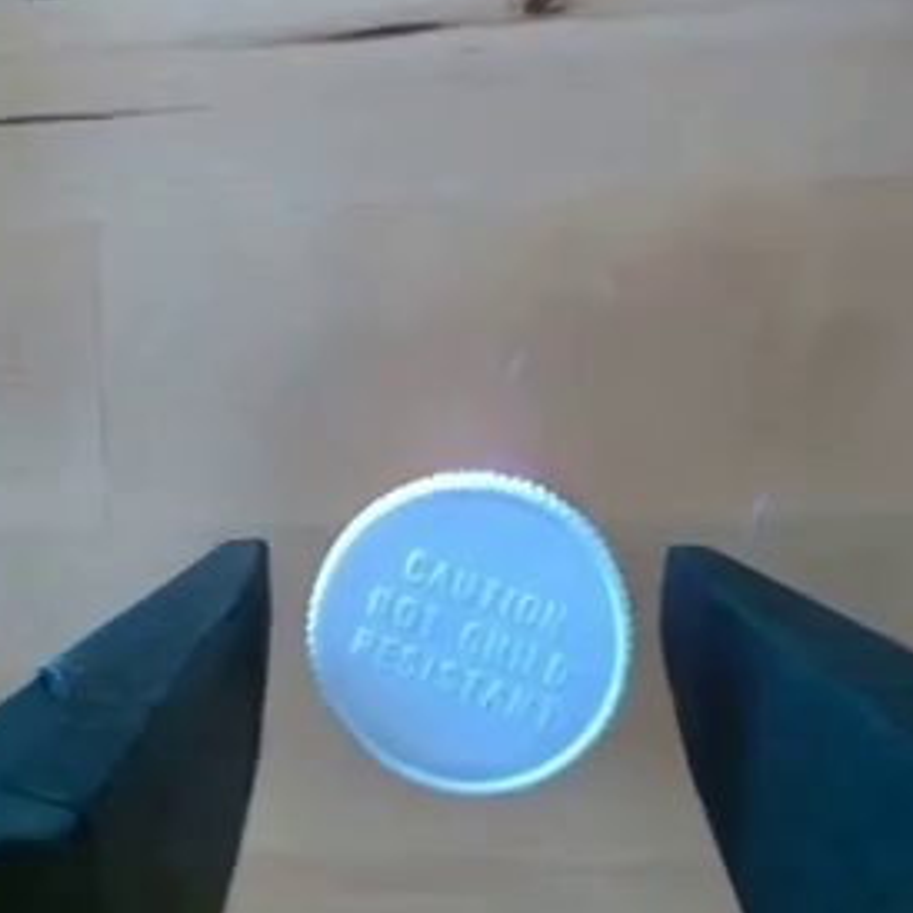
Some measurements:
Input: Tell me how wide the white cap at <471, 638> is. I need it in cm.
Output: Looks like 2.9cm.
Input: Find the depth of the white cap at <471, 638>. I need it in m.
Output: It's 0.094m away.
